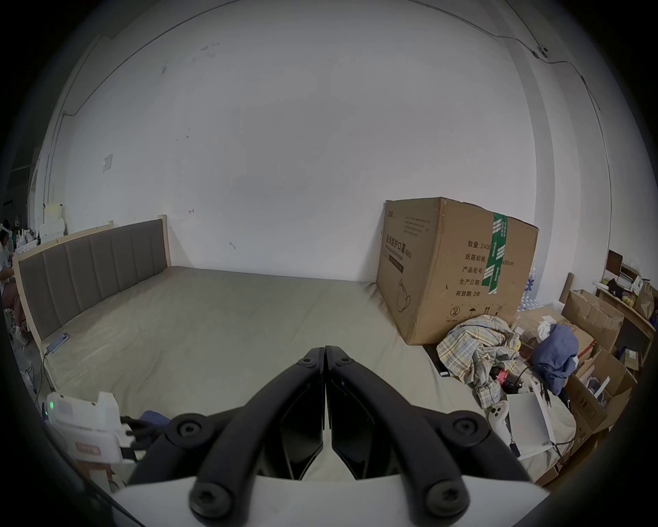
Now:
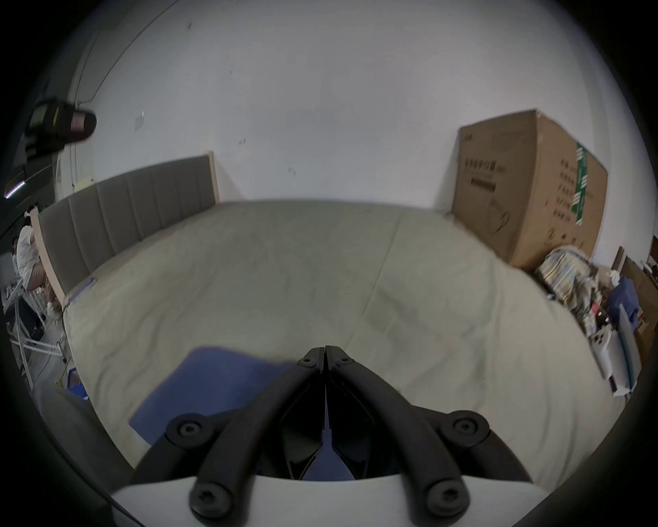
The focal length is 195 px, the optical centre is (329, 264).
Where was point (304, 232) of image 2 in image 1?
[228, 318]
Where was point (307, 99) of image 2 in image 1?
[248, 178]
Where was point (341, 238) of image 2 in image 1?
[254, 327]
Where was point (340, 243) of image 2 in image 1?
[252, 332]
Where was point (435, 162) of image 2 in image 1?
[357, 239]
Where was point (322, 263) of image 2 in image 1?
[233, 351]
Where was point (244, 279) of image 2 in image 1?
[180, 360]
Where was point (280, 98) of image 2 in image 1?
[225, 174]
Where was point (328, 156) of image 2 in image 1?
[262, 234]
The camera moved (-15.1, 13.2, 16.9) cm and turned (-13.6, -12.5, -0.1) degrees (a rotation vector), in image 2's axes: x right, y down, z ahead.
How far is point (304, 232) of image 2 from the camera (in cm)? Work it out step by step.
Match in image 1: (228, 318)
Lens distortion: too large to triangulate
Depth by eye ≈ 58.4 cm
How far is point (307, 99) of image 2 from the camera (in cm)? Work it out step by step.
Match in image 1: (248, 178)
Lens distortion: too large to triangulate
Depth by eye ≈ 81.6 cm
